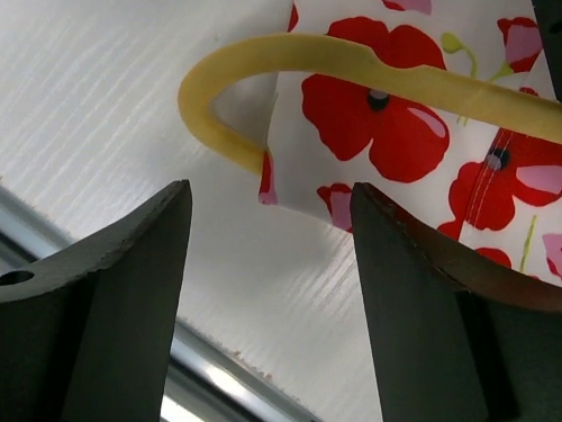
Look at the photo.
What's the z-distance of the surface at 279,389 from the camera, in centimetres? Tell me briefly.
Its depth is about 19.8 cm.
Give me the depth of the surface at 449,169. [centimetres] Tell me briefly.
18.8 cm from the camera.
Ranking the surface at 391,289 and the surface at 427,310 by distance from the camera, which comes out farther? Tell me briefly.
Looks like the surface at 391,289.
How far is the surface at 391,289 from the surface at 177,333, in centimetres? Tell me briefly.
Just about 11.4 cm.
